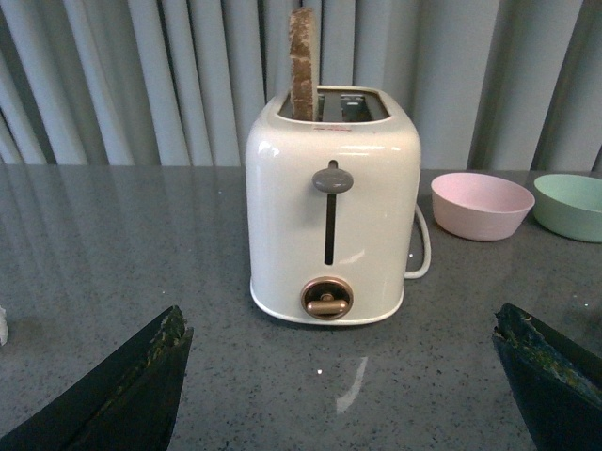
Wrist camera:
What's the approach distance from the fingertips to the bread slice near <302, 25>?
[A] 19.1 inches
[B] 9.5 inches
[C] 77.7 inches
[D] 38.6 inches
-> [B] 9.5 inches
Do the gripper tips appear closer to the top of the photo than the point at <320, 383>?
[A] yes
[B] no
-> [A] yes
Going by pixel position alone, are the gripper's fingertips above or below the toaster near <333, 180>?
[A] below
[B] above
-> [A] below
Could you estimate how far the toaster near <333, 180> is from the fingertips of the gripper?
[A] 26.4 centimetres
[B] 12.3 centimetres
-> [B] 12.3 centimetres
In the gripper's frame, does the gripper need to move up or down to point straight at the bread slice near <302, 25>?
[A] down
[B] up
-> [B] up
